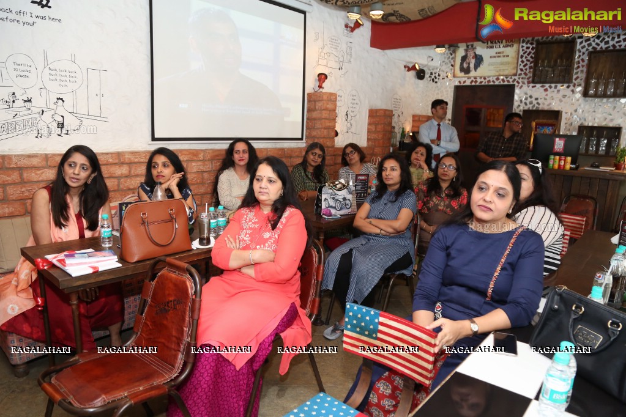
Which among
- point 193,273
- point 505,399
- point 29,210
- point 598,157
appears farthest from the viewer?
point 598,157

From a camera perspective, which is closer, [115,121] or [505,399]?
[505,399]

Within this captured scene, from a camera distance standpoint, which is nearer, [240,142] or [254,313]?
[254,313]

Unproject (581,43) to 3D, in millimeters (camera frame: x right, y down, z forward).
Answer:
(3975, -2440, 6410)

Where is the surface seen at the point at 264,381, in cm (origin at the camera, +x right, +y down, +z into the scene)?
(-29, 103, 256)

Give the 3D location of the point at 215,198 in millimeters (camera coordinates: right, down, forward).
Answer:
(-907, -94, 4039)

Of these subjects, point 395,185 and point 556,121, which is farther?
point 556,121

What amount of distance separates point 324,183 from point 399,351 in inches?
132

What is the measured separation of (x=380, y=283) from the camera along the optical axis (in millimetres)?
3965

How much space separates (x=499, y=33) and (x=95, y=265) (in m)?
4.67

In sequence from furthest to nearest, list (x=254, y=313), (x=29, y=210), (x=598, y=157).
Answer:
(x=598, y=157), (x=29, y=210), (x=254, y=313)

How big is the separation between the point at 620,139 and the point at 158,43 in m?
6.33

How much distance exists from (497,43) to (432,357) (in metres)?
7.03

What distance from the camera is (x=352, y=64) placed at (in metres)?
5.57

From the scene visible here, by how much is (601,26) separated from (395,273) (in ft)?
10.9

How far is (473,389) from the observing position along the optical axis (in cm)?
121

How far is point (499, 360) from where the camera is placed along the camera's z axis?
1.37 metres

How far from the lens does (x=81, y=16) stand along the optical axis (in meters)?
3.07

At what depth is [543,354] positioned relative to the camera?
1.42 meters

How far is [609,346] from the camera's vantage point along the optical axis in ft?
4.06

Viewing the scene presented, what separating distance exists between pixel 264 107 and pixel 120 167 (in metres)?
1.66

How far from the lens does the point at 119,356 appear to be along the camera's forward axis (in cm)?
183

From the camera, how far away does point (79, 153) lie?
8.43 feet
